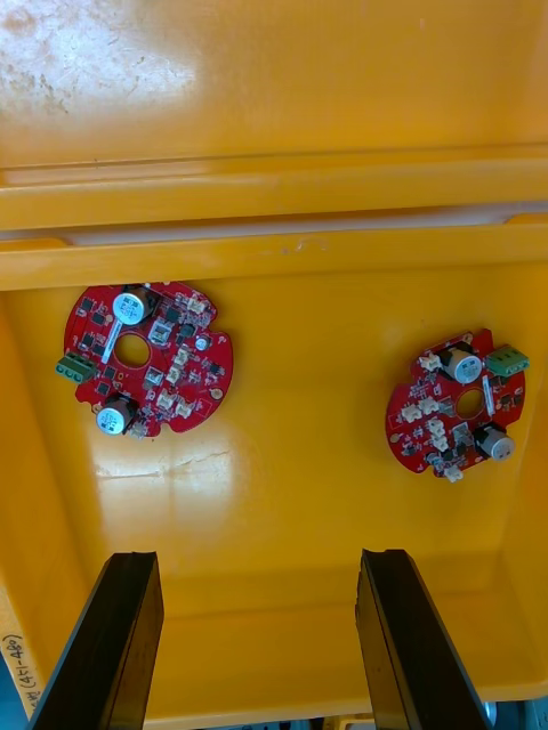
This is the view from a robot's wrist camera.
The point at (163, 82) is at a depth of 197 mm.
From the viewpoint of this photo, the handwritten note @ (23, 673) is 262 mm away.
Between the point at (425, 387) and the point at (143, 111), the greater distance from the camera belongs to the point at (425, 387).
